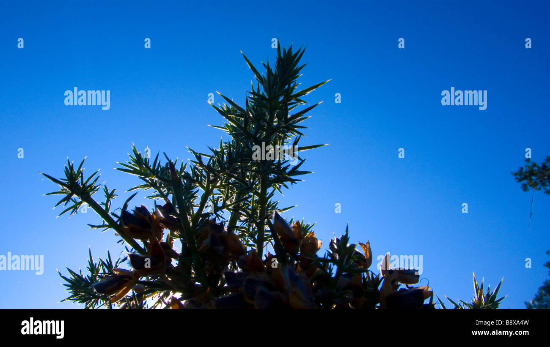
[request] What's the spatial distance between the green stem located at [188, 231] and the seed pod located at [286, 235] (inches)? Tell me briefly.
[reply] Close to 1.4 inches.
[request] Is the seed pod located at [286, 235] more in the foreground than pixel [248, 142]? True or false?
[reply] True
[request] What distance is the green stem located at [188, 231] from the camera at (inches)? Tell me briefly.
[reply] Roughly 5.4 inches from the viewpoint.
[request] Length of the straight line joining the plant stem located at [262, 214] and pixel [248, 142] (inches)? Tell me briefly.
[reply] It's about 1.3 inches.
[request] what depth is the plant stem located at [262, 214] at
I need it in inches. Tell me briefly.
[reply] Estimated at 5.9 inches.
[request] Pixel [141, 230] — depth (inches)? Tell me briefly.
[reply] 5.4 inches.
[request] Give me the direct distance from pixel [147, 226] to pixel [141, 230]. I need it in inches. Tell me briefly.
[reply] roughly 0.1 inches
[request] Tell me the distance from the camera to pixel [147, 226]. I need it in inches. Tell me briefly.
[reply] 5.5 inches or so.
